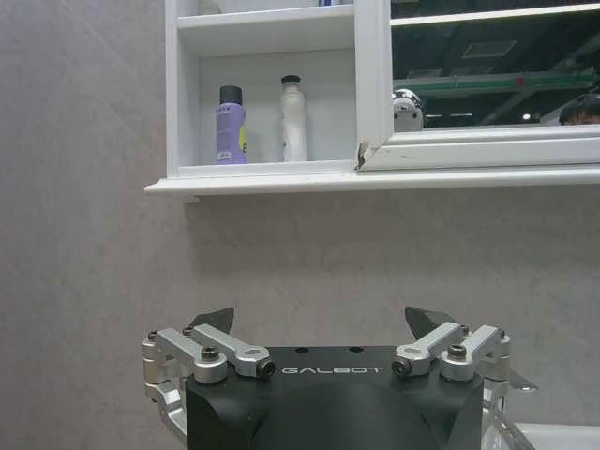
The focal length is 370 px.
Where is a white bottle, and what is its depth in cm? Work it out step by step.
Location: (292, 98)
Edges: (282, 118), (305, 118)
Size in pixels = 305 − 282 = 23 px
Physical size ≈ 3.4 cm
Distance from the camera = focal length × physical size / size in pixels = 370 × 3.4 / 23 = 54.7 cm
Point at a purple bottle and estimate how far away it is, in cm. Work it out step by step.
Location: (230, 112)
Edges: (232, 86), (232, 163)
Size in pixels = 163 − 86 = 77 px
Physical size ≈ 11.3 cm
Distance from the camera = focal length × physical size / size in pixels = 370 × 11.3 / 77 = 54.3 cm
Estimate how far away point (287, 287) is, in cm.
60.3
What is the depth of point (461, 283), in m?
0.573
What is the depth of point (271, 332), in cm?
60.5
